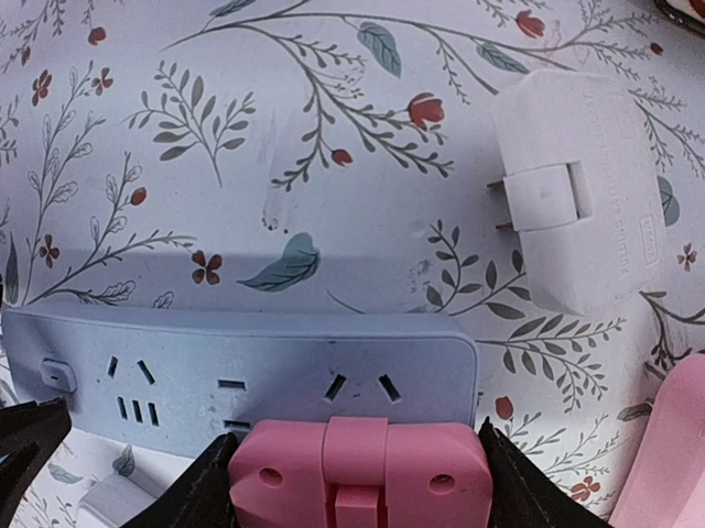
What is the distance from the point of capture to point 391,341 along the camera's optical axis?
3.51 inches

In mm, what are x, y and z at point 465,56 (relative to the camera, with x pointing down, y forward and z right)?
(-67, 107, 36)

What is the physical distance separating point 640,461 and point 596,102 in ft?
0.391

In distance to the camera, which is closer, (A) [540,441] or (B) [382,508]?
(B) [382,508]

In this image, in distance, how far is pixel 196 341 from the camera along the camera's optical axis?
9.4cm

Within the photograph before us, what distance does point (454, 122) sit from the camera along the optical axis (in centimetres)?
10.9

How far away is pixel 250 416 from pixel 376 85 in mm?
106

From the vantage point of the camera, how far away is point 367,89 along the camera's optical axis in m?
0.111

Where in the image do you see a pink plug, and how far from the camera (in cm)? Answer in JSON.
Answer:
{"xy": [358, 474], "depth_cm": 7.5}

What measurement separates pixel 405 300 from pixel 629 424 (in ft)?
0.353

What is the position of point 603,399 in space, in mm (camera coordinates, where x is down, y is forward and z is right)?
(52, 113, 93)

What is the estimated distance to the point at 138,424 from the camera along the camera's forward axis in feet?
0.322

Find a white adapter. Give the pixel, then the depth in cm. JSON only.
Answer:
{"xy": [578, 202], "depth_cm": 8.0}

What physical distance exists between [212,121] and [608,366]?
165 mm

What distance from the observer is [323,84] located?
4.40 inches

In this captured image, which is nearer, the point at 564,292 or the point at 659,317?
the point at 564,292

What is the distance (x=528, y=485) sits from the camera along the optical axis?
2.40 inches

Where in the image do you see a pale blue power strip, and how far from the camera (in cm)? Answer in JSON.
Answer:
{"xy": [255, 369], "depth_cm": 9.3}

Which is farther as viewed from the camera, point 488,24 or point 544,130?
point 488,24

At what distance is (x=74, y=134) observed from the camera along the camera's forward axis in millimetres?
121
